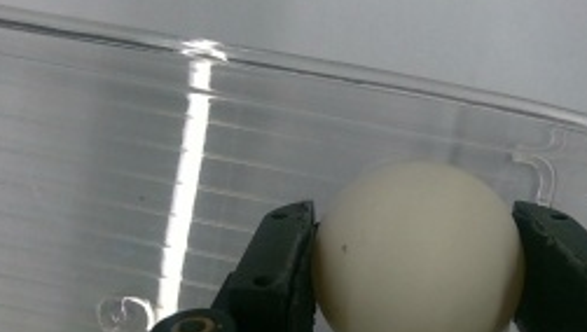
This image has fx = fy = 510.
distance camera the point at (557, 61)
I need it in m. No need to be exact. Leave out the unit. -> 0.15
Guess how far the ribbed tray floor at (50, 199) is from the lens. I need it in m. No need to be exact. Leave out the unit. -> 0.18
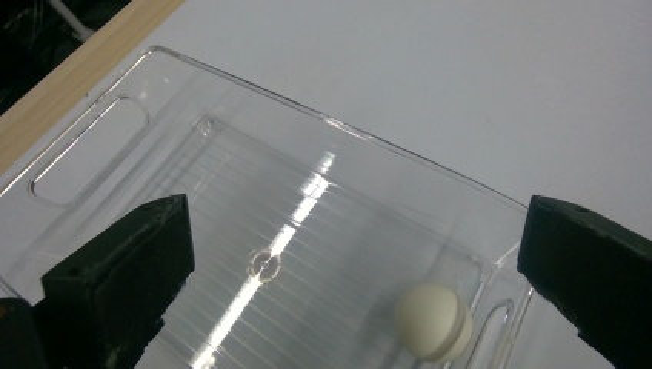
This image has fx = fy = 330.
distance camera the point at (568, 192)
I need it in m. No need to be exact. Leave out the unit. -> 0.22
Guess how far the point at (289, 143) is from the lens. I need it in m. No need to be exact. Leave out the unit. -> 0.27
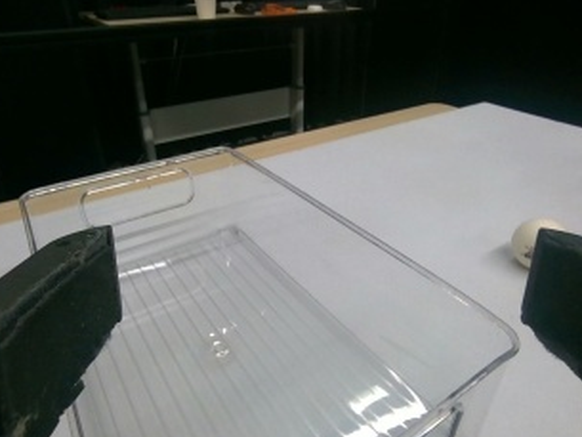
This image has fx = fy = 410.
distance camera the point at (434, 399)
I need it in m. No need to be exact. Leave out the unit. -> 0.22
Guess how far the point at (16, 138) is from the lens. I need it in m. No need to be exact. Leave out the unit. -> 1.34
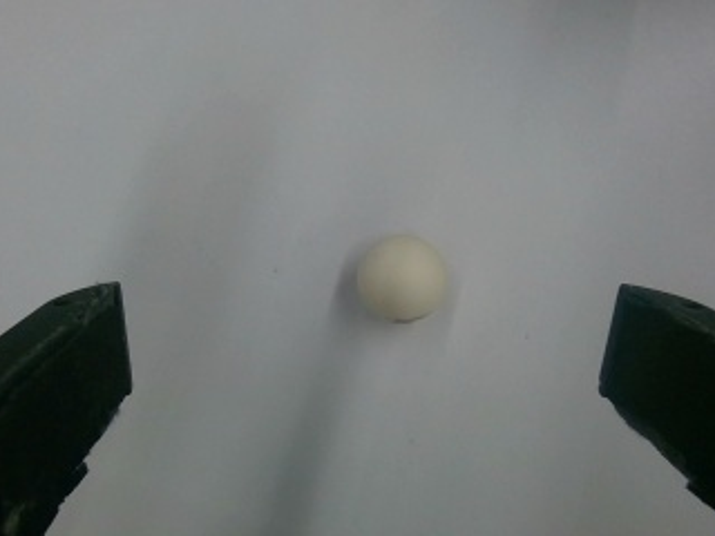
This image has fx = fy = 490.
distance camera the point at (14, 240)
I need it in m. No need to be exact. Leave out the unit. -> 0.25
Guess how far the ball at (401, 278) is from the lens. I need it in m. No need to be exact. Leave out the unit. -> 0.20
